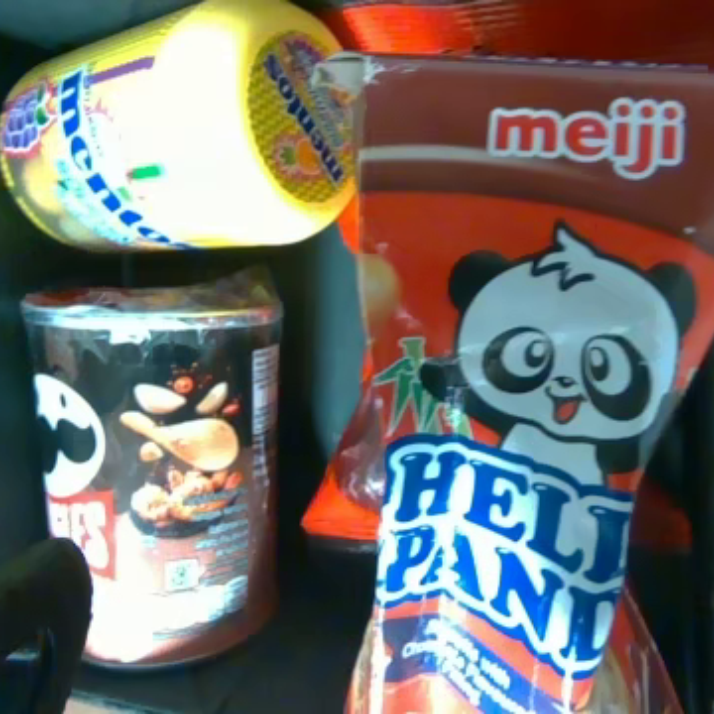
**Question:** quick check: the Hello Panda pouch @ (572, 181) left or right of the tool tip
Tell me briefly.
**Answer:** Pretty sure it's right.

**Question:** Estimate the gripper-frame move that brings the fingertips to the container @ (153, 357). Answer in cm. Tell me briefly.
**Answer:** 6.3 centimeters to the left, 0.3 centimeters up and 7.5 centimeters forward from the fingertips.

**Question:** Given the gripper's current pointing direction, how far ahead of the fingertips is the Hello Panda pouch @ (572, 181)? Answer in cm. Tell me briefly.
**Answer:** 1.0 centimeters from the fingertips.

**Question:** Up or down in the image to point at the Hello Panda pouch @ (572, 181)? Tell me briefly.
**Answer:** Up.

